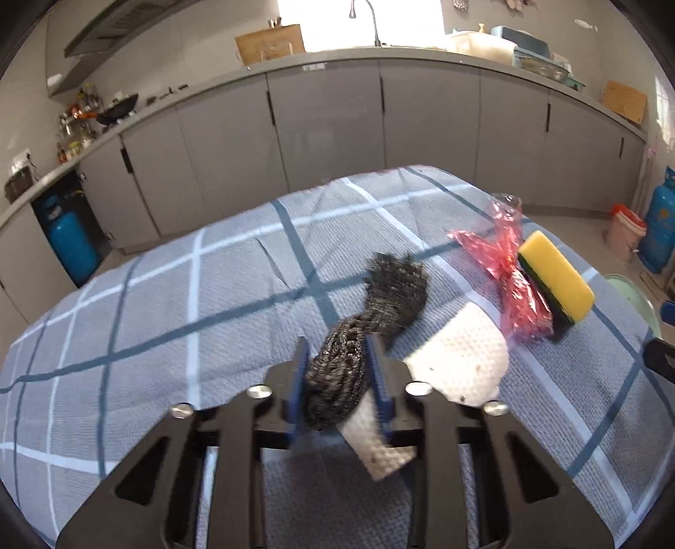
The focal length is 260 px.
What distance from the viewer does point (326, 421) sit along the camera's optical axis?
104 mm

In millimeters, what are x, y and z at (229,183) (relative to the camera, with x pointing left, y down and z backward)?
(474, -422, -1058)

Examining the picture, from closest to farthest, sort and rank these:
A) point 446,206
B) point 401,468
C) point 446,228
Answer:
point 401,468 < point 446,228 < point 446,206

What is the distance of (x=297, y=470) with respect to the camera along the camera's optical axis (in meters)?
0.105

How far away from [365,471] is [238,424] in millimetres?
82

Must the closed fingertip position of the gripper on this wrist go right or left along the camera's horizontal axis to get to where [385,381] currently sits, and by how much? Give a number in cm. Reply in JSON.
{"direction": "right", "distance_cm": 1.8}

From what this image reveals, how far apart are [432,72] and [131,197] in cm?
155.6

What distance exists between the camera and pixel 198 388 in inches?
5.58

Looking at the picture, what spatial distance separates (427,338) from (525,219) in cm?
22.4

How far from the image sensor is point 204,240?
272mm

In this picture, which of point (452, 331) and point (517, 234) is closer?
point (452, 331)

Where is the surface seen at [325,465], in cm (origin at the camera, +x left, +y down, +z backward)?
(0.4, 9.5, -10.7)

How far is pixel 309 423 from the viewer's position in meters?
0.106

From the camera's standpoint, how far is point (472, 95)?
753mm

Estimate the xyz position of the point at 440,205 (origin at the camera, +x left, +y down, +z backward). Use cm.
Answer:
(-12.4, -8.4, -28.1)

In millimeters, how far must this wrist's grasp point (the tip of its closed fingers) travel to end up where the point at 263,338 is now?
61

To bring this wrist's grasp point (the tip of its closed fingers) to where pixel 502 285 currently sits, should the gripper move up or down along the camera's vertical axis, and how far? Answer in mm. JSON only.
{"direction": "up", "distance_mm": 28}

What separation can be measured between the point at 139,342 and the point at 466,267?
0.946 feet

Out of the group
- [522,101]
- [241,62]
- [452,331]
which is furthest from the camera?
[241,62]

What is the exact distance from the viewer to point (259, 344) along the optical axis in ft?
0.539

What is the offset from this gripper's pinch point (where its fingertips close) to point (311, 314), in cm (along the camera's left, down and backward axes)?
(1.6, -0.8, -5.0)

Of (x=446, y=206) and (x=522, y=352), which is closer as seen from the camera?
(x=522, y=352)

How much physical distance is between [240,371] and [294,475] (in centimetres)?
7.3

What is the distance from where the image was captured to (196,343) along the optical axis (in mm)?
169

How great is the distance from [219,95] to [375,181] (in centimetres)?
90.7

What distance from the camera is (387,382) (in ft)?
0.277

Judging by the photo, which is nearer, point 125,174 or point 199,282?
point 199,282
